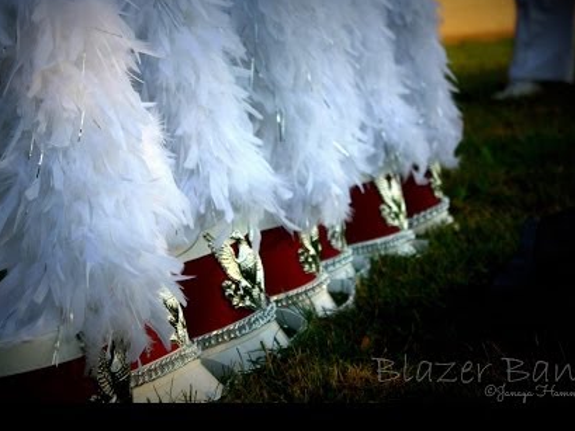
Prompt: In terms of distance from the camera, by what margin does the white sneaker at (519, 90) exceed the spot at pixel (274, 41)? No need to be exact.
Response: about 7 feet

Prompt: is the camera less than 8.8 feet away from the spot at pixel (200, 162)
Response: yep

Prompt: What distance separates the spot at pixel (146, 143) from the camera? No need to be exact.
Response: about 4 feet

